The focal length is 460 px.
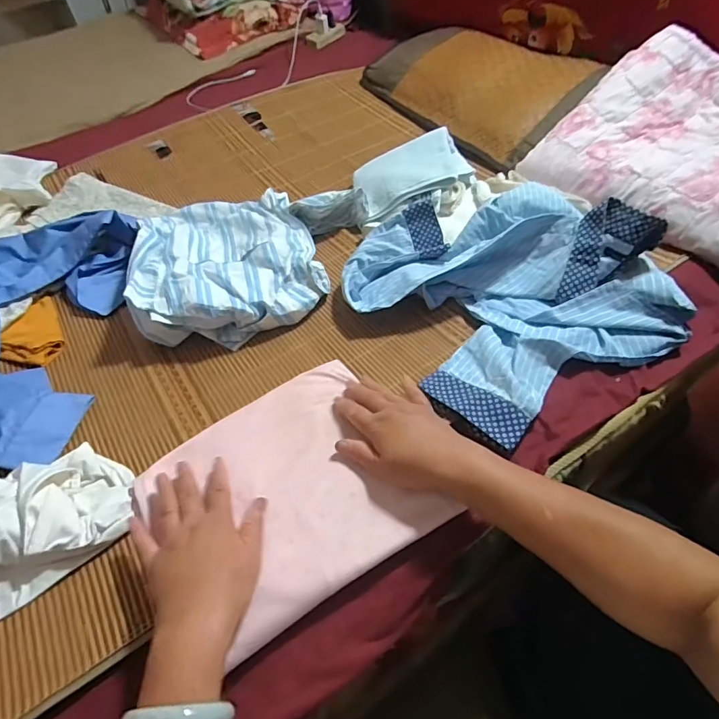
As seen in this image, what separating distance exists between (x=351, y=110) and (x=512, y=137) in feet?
1.384

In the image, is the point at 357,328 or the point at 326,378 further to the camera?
the point at 357,328

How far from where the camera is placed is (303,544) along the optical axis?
43.2cm

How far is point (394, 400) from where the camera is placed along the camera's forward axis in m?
0.510

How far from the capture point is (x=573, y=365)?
0.577 meters

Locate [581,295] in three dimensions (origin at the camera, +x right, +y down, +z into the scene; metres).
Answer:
(0.289, -0.084, 0.603)

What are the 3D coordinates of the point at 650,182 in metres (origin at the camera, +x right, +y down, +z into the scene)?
(0.440, -0.268, 0.697)

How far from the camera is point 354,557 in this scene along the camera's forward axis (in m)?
0.423

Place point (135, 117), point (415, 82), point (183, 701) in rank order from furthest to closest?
point (135, 117)
point (415, 82)
point (183, 701)

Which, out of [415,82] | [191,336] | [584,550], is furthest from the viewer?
[415,82]

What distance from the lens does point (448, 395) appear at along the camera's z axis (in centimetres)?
54.3

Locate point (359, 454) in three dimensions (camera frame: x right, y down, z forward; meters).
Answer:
(-0.001, 0.098, 0.476)

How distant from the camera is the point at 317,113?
3.605 ft

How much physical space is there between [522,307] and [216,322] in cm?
41.8

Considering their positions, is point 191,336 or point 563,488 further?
point 191,336

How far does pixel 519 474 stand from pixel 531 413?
0.128 metres

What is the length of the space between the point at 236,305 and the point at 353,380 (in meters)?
0.187

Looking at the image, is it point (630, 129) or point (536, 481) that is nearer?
point (536, 481)

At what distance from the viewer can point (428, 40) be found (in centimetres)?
118.0

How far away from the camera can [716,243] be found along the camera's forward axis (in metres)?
0.647

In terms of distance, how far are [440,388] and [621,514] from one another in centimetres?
23.0

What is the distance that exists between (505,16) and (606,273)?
2.805ft

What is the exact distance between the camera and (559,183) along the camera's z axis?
77.8 centimetres
